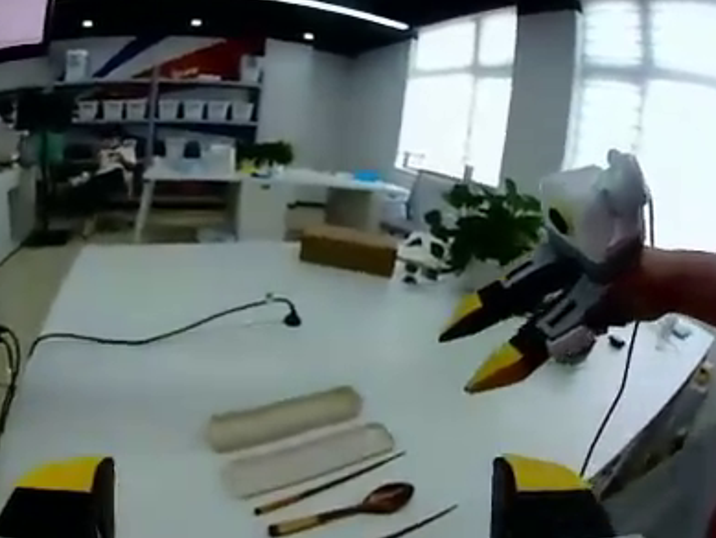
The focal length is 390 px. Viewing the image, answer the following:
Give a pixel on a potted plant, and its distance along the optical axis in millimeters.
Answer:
(481, 225), 1130 millimeters

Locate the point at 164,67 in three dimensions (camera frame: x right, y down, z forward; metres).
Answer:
(-2.811, -3.078, 4.763)

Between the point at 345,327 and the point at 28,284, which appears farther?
the point at 28,284

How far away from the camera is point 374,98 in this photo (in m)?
5.228

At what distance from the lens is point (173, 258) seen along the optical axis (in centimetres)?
107.0

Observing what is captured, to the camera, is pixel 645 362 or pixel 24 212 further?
pixel 24 212

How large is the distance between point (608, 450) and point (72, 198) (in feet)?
16.150

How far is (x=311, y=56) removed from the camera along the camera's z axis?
18.157 feet

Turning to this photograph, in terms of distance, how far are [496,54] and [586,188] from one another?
12.288 feet

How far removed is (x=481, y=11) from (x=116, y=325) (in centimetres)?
409.6

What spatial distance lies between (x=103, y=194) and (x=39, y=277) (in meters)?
1.630

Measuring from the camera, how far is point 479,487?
450 millimetres

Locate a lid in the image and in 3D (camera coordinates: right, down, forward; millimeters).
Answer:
(284, 417), at (-102, 210, 519)

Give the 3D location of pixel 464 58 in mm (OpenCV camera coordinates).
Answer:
(1164, -2210, 3572)

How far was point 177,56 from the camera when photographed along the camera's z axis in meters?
4.795

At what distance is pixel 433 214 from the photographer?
120.2 cm

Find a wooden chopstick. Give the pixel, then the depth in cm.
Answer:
(332,483), 43.0 cm

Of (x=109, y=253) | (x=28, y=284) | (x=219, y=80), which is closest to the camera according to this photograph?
(x=109, y=253)

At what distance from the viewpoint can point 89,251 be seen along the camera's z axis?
3.325ft

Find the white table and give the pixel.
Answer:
[168,317]

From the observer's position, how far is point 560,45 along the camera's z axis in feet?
7.816
